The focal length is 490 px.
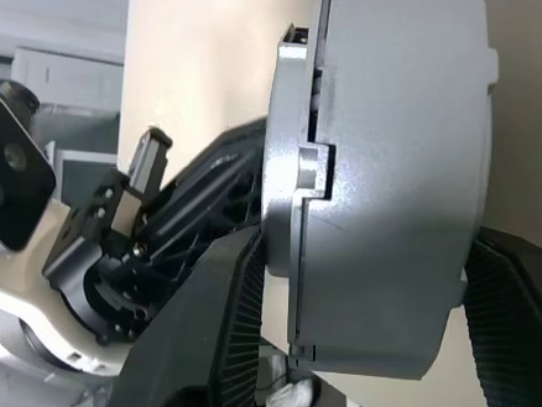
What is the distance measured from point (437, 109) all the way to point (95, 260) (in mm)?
117

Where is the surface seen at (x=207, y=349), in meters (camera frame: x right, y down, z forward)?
(-0.008, 0.019, 0.065)

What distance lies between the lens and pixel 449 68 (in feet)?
0.26

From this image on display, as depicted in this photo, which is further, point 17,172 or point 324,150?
point 17,172

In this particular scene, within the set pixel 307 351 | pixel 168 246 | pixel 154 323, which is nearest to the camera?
pixel 154 323

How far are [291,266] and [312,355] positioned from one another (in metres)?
0.02

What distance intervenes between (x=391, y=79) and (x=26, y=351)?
186 millimetres

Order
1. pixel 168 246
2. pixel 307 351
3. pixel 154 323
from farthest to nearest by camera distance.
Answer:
pixel 168 246 > pixel 307 351 > pixel 154 323

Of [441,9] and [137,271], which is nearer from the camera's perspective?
[441,9]

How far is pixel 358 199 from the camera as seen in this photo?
0.263 feet

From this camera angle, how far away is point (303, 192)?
0.08 m

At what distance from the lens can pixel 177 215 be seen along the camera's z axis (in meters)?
0.15

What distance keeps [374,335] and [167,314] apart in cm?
4.1

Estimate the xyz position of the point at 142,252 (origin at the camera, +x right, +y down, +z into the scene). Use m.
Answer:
(-0.040, 0.016, 0.157)

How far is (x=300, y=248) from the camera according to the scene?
0.09 m

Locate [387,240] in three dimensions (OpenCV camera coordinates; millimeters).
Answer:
(20, 6, 81)

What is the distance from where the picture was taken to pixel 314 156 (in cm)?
8.1

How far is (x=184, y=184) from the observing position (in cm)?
14.7

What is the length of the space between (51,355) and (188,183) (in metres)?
0.10

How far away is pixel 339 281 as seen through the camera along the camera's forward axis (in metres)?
0.09

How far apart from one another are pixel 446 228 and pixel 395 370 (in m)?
0.04

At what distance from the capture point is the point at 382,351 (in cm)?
9.4

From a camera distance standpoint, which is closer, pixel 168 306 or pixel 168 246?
pixel 168 306
